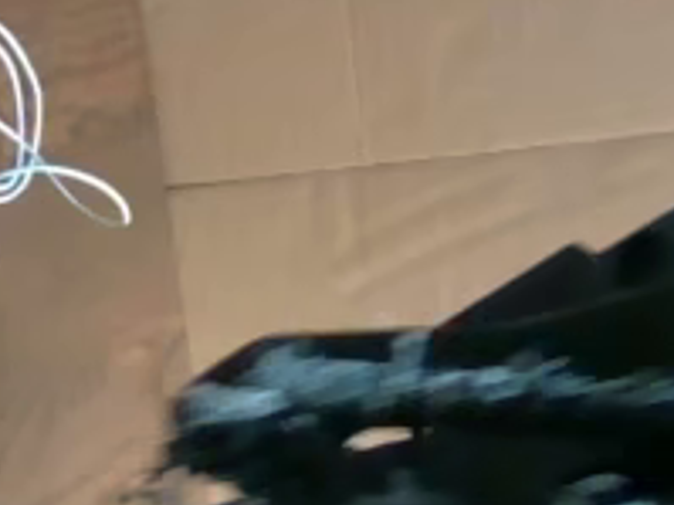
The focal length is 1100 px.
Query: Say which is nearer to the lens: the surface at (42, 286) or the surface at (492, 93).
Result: The surface at (42, 286) is closer.
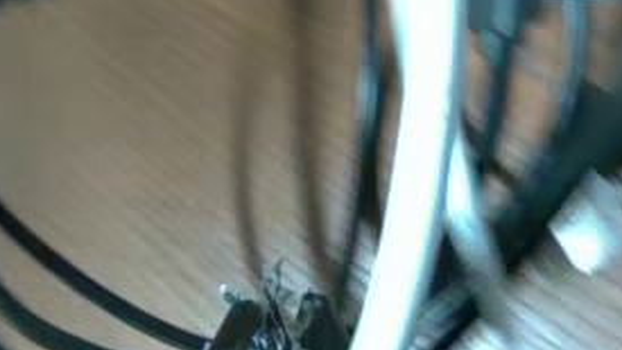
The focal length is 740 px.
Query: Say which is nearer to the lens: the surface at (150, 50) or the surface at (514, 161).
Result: The surface at (514, 161) is closer.
